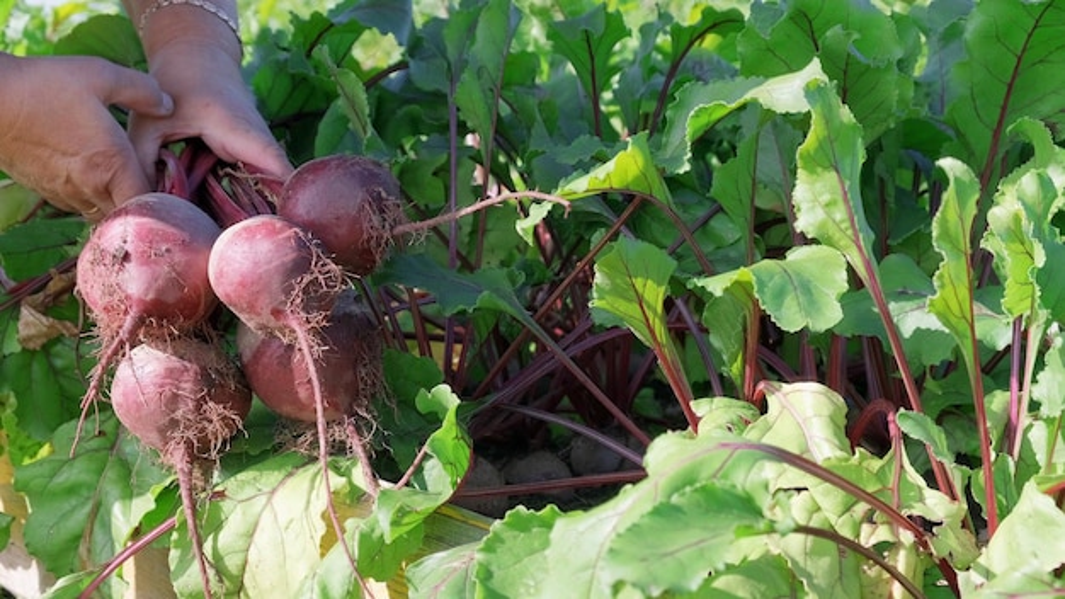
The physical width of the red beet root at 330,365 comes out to 3 inches.
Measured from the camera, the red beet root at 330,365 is 41 inches away.
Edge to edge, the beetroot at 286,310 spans 2 inches.
